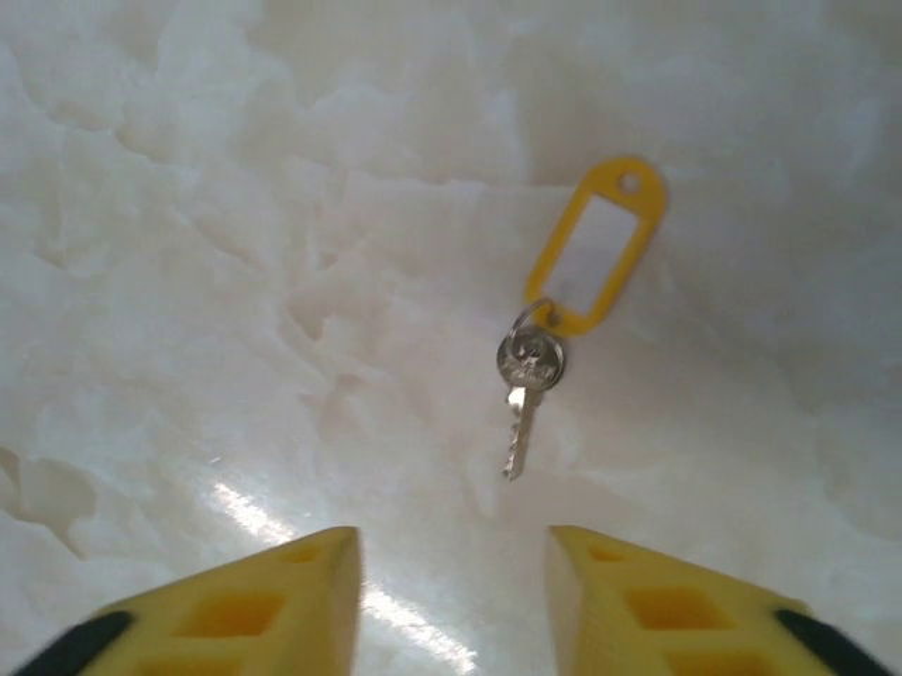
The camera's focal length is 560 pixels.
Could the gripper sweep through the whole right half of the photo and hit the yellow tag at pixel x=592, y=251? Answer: yes
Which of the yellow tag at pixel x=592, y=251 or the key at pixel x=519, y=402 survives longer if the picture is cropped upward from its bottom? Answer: the yellow tag
